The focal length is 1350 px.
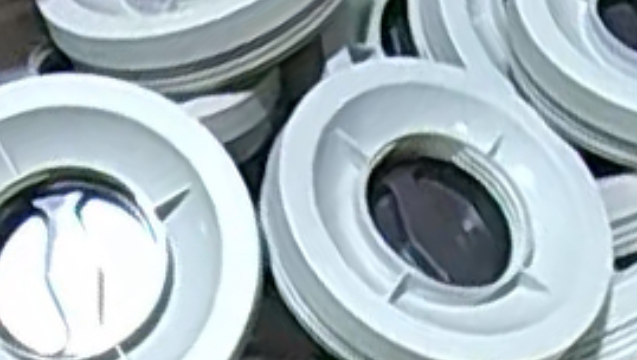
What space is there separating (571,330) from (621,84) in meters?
0.10

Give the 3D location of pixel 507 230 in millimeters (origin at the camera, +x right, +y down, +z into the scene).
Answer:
(73, 20, 522)

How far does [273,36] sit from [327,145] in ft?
0.17

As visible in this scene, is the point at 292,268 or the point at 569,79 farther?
the point at 569,79

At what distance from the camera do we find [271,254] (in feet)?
1.59

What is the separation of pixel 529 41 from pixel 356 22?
85mm

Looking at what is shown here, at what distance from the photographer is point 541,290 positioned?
505 mm

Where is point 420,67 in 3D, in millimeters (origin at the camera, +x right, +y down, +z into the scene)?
(40, -44, 534)

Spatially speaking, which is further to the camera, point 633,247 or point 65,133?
point 633,247

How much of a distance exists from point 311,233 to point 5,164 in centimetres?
11.0

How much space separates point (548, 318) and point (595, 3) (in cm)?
14.4

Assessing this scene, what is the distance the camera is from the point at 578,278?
0.50 metres

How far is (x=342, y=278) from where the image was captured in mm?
478

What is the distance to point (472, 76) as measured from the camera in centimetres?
53.9

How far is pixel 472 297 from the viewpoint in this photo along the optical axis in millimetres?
498

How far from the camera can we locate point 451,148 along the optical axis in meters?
0.53

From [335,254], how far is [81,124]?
0.334 ft

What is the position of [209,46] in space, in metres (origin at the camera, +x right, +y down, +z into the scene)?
(-0.042, -0.051, 0.517)

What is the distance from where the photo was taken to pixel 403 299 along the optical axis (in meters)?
0.48

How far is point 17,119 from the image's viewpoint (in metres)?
0.48
